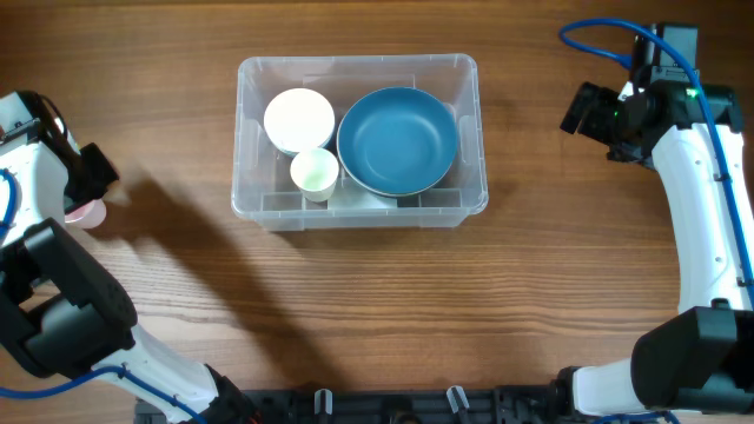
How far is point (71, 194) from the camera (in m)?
0.758
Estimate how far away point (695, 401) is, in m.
0.448
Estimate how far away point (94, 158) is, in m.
0.794
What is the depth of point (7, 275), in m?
0.478
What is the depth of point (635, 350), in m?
0.500
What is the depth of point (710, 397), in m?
0.446
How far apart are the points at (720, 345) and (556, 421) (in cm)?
38.0
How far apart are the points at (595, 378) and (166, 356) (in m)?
0.499
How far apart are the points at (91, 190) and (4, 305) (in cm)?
36.4
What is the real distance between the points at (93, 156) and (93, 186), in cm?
4.7
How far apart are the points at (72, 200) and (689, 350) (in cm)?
78.5
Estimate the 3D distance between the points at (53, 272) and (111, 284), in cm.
5.6
